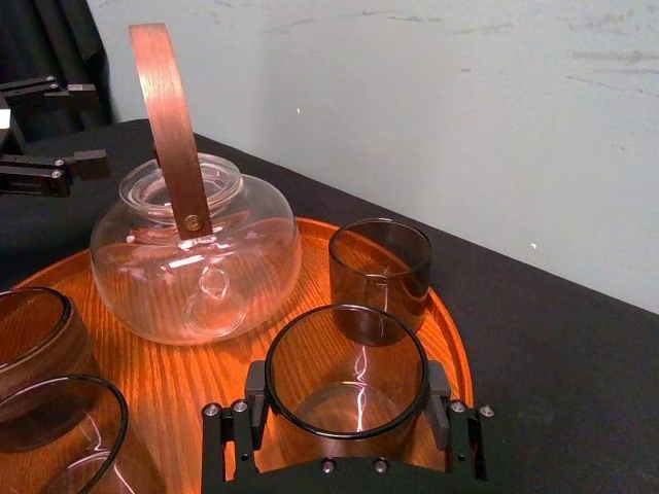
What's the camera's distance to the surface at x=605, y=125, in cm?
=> 27.0 cm
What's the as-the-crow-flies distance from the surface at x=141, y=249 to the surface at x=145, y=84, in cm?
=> 9.5 cm
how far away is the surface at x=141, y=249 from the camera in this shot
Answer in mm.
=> 240 mm
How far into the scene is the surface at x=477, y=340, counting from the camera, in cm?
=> 27.1 cm
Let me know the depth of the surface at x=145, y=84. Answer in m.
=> 0.189 m
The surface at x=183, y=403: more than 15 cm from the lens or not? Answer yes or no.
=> yes
